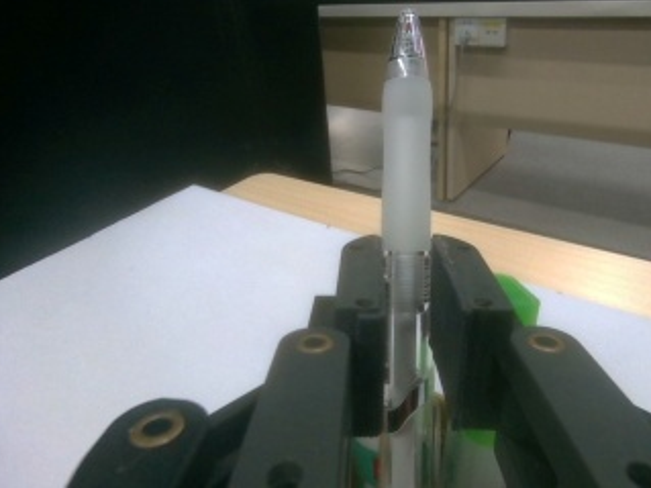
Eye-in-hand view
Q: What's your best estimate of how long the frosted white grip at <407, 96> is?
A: ~3.6cm
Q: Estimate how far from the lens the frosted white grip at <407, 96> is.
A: ~9.1cm
